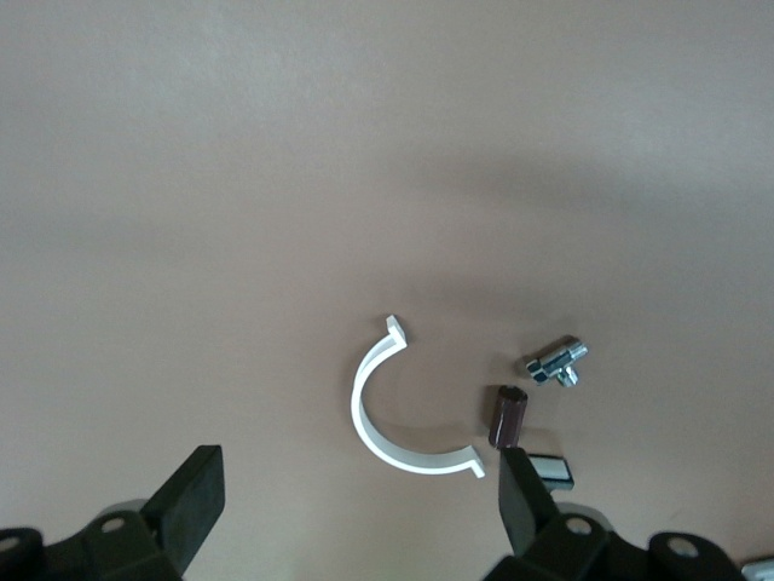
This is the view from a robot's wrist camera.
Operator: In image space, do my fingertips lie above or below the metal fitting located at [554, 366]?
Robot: Below.
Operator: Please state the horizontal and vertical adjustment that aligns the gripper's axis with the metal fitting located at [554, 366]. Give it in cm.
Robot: Right 16.7cm, then down 3.0cm.
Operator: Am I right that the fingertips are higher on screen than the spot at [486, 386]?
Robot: No.
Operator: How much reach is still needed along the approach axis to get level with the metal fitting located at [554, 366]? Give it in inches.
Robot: ~11.1in.
